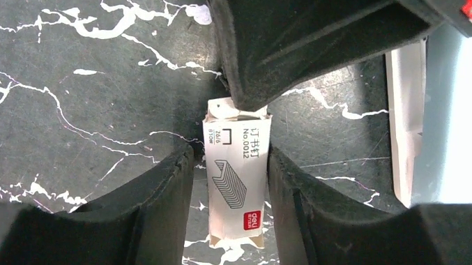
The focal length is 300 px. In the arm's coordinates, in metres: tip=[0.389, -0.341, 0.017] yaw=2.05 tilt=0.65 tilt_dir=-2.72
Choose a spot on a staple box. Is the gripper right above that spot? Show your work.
Staple box: pixel (237, 181)
Spot straight below the gripper: (229, 150)
Gap right in the picture ~ 0.003 m
Gap up in the picture ~ -0.007 m
Picture right, in the arm's axes = (cos(yaw), sin(yaw)) = (cos(2.05), sin(2.05)) = (-0.461, 0.887)
Picture up, in the arm's axes = (-sin(yaw), cos(yaw)) = (-0.887, -0.461)
Move = gap right * picture right + gap up * picture up = 0.003 * (-0.461, 0.887) + (-0.007) * (-0.887, -0.461) = (0.005, 0.006) m
Goal = tip + move = (0.389, -0.341) + (0.005, 0.006) = (0.394, -0.335) m
Length of the move = sqrt(0.005**2 + 0.006**2) = 0.008 m
Lined up (within 0.02 m)? 0.008 < 0.02, so yes
